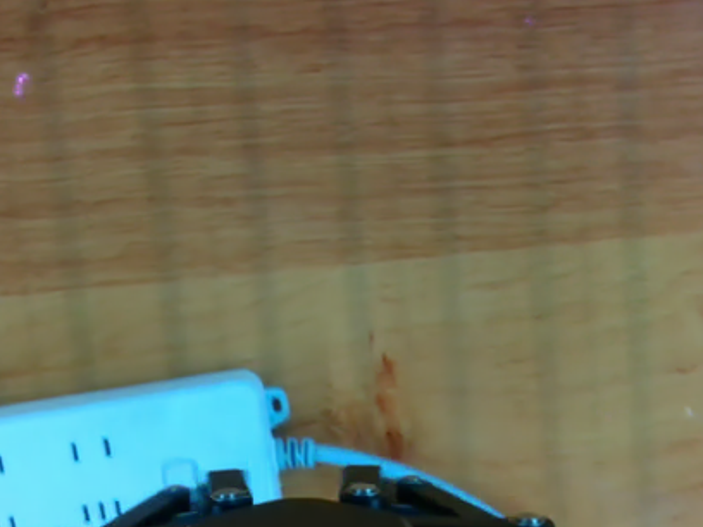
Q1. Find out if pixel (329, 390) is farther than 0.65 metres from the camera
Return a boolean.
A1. false

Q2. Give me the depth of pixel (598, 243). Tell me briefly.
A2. Somewhere near 0.343 metres.

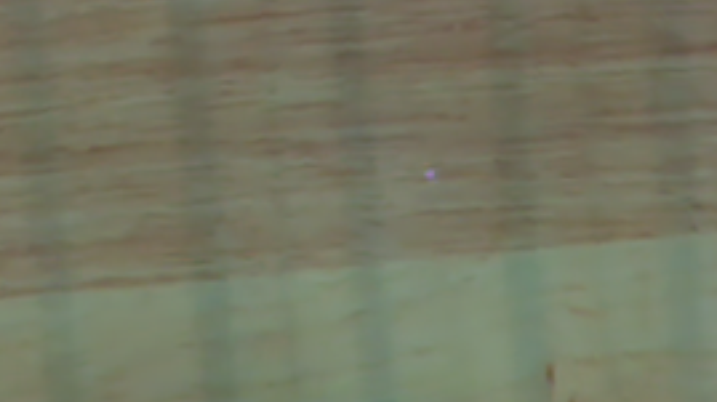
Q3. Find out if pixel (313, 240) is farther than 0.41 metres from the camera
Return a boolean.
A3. false

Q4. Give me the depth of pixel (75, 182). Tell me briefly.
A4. Somewhere near 0.304 metres.

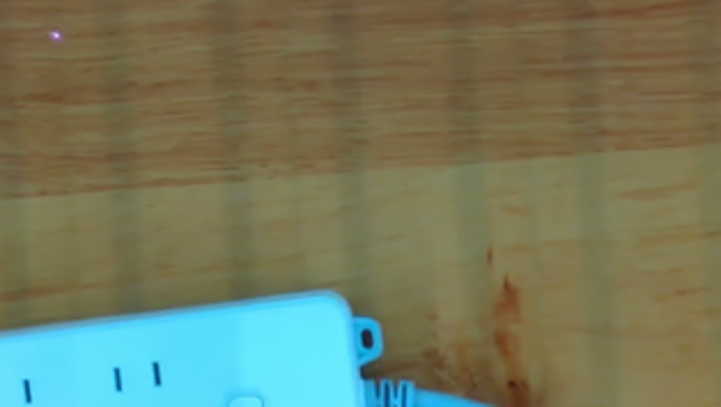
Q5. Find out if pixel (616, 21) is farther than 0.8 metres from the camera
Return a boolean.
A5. false

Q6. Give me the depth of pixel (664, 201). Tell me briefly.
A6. Somewhere near 0.356 metres.

